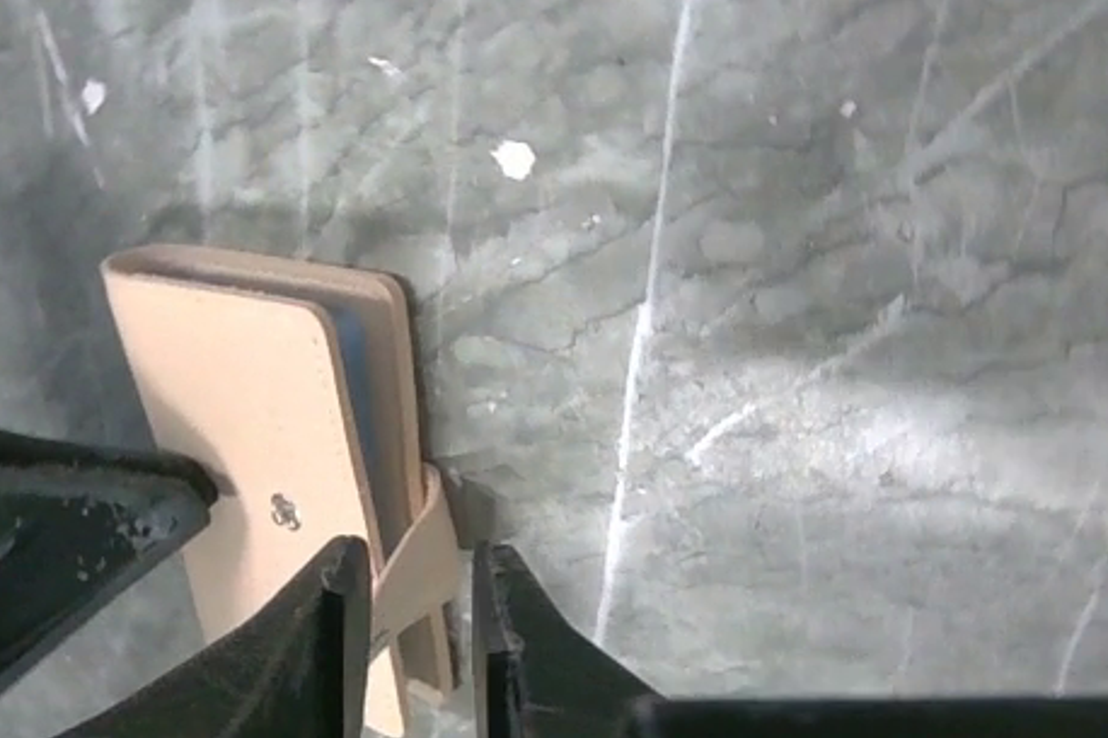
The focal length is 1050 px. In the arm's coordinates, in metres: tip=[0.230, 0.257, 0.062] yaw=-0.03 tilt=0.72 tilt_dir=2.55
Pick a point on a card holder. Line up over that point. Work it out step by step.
Card holder: at (267, 339)
Spot straight below the gripper: (613, 423)
Error right in the image ≈ -0.064 m
Error up in the image ≈ 0.007 m
Image right, in the arm's axes = (cos(yaw), sin(yaw)) = (cos(-0.03), sin(-0.03)) = (1.000, -0.030)
Image up, in the arm's axes = (-sin(yaw), cos(yaw)) = (0.030, 1.000)
Move = error right × image right + error up × image up = -0.064 × (1.000, -0.030) + 0.007 × (0.030, 1.000) = (-0.064, 0.009) m
New position = tip + move = (0.230, 0.257) + (-0.064, 0.009) = (0.166, 0.266) m
Length of the move = √((-0.064)² + 0.009²) = 0.065 m
Lined up before the move (within 0.02 m)? 0.065 ≥ 0.02, so no
